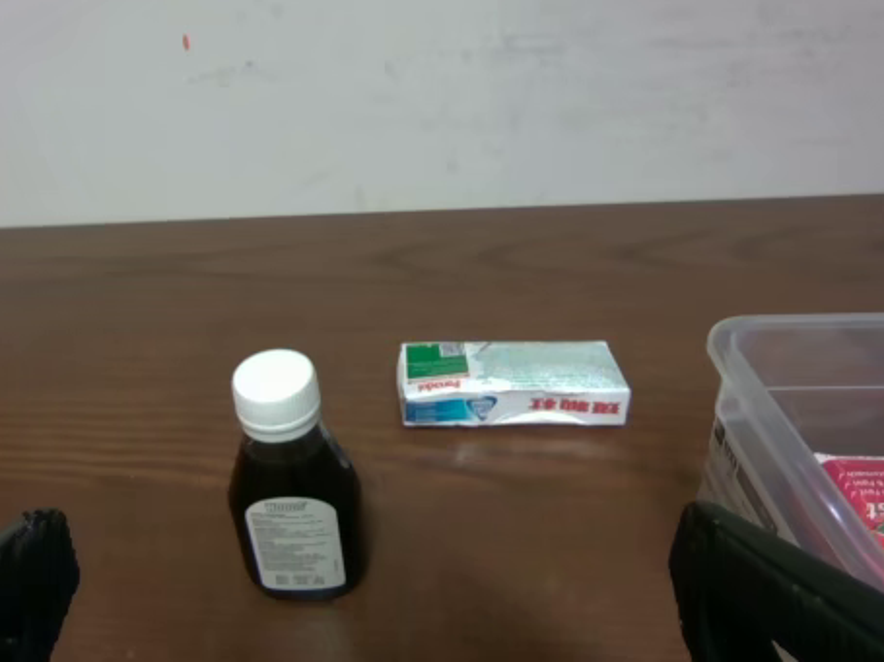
Q: The bottle at column 296, row 494, left or right of the fingertips, and how much? Answer in inches.
A: Maybe 0.9 inches left.
Q: Given the gripper's current pointing direction, how far ahead of the fingertips is the bottle at column 296, row 494? Answer in inches.
A: About 4.3 inches, forward only.
